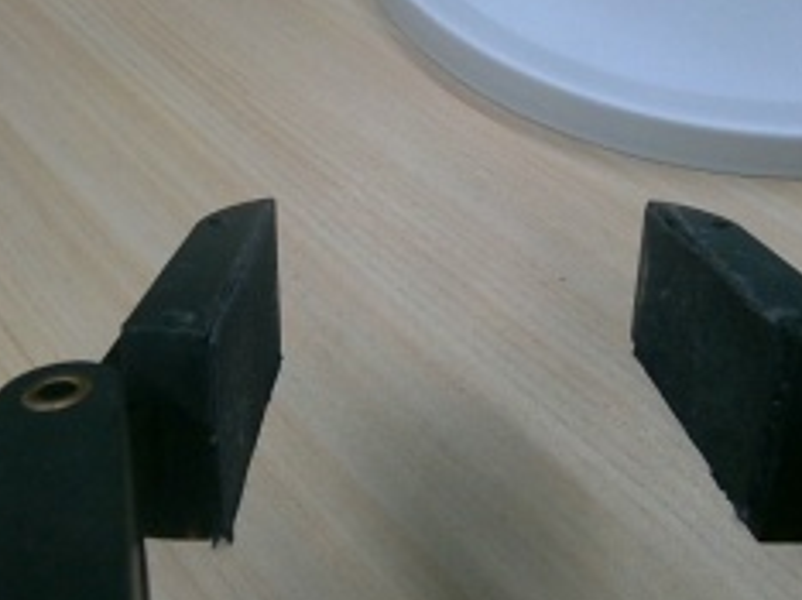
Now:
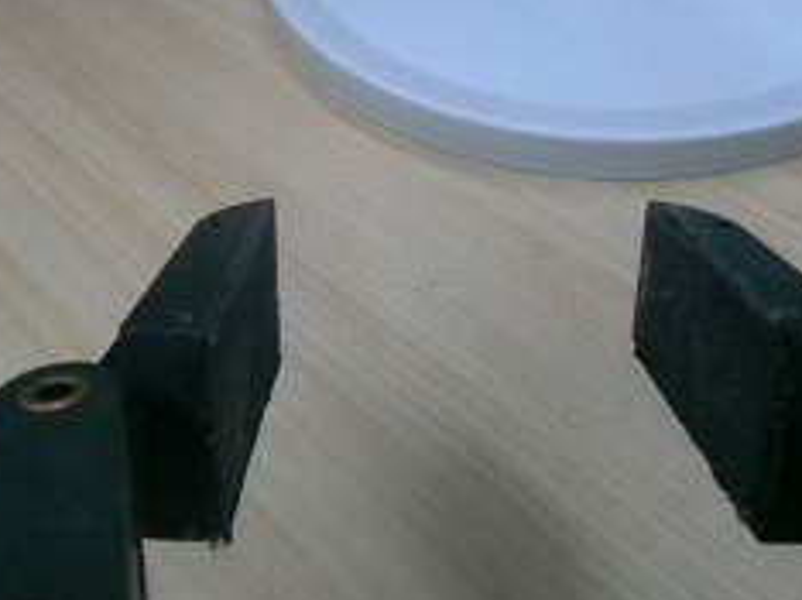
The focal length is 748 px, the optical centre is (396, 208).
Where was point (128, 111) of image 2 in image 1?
[219, 73]
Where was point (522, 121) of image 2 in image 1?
[659, 108]
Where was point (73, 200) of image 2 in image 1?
[164, 165]
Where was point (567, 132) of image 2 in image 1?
[709, 122]
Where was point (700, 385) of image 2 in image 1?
on the gripper
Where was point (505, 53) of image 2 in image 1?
[634, 32]
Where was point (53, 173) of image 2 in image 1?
[141, 134]
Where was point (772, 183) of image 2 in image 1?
out of view
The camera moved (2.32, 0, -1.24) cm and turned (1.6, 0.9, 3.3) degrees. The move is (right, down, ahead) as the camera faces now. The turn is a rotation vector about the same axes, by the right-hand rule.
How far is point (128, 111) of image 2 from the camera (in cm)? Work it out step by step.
Same point in image 1: (219, 73)
Lens distortion: small
With the camera's turn undone = (219, 73) rotated by (-1.6, -0.9, -3.3) degrees = (200, 105)
Disparity in x = 200 - 128 = 72 px
Pixels from centre = 200 - 396 = -196 px
Depth = (focal length * move right - pixels from centre * move ahead) / disparity = (748 * 2.32 - (-196) * (-1.24)) / 72 = (1735.36 - 243.04) / 72 = 1492.32 / 72 = 20.7 cm
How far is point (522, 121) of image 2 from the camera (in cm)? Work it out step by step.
Same point in image 1: (659, 108)
Lens distortion: small
With the camera's turn undone = (659, 108) rotated by (-1.6, -0.9, -3.3) degrees = (639, 115)
Disparity in x = 639 - 522 = 117 px
Pixels from centre = 639 - 396 = 243 px
Depth = (focal length * move right - pixels from centre * move ahead) / disparity = (748 * 2.32 - 243 * (-1.24)) / 117 = (1735.36 - (-301.32)) / 117 = 2036.68 / 117 = 17.4 cm
